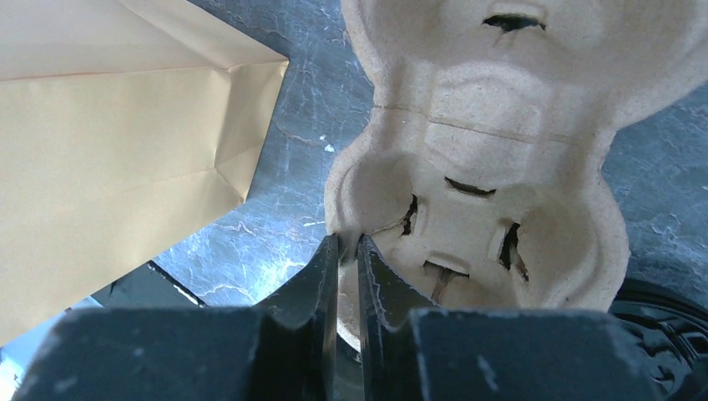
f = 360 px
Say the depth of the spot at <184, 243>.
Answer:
It's 12.5 in away.
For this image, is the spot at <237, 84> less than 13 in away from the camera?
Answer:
Yes
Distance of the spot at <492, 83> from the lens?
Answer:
About 4.3 in from the camera.
